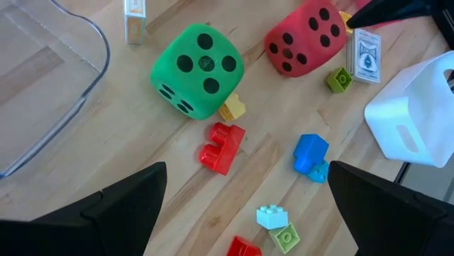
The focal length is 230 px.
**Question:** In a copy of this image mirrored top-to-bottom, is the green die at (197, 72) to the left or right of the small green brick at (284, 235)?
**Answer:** Left

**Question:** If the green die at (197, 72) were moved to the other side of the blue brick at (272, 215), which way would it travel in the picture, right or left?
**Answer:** Right

